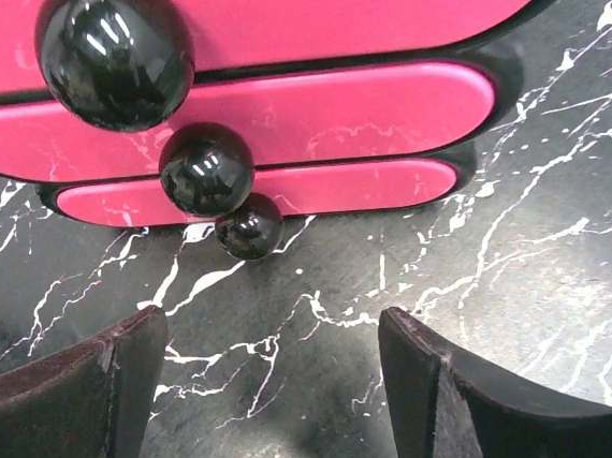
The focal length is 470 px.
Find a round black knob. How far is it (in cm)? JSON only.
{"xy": [117, 70], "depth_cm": 8.6}
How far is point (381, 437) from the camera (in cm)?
21.2
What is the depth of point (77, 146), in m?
0.160
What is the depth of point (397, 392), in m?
0.120
